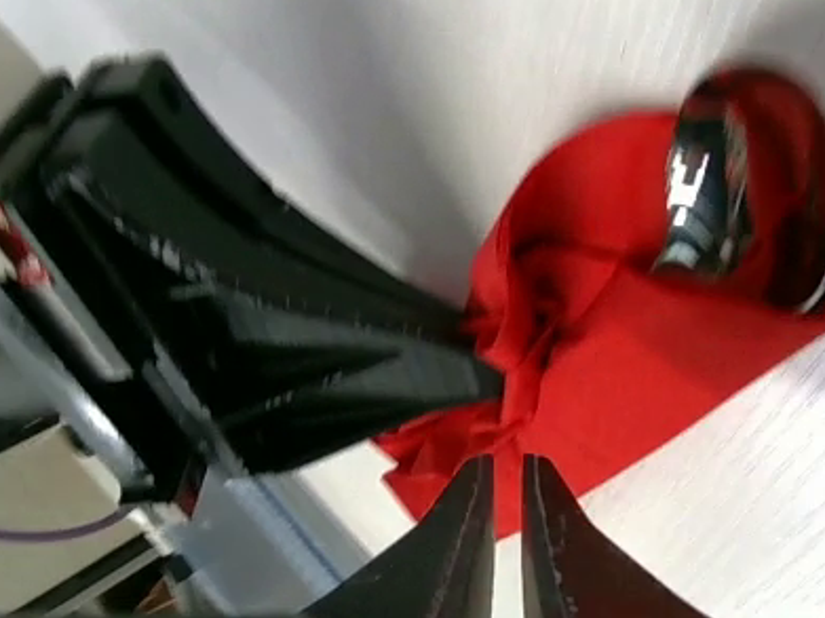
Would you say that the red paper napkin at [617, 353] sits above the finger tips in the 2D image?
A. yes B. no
A. yes
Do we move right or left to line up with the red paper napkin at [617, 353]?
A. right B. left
A. right
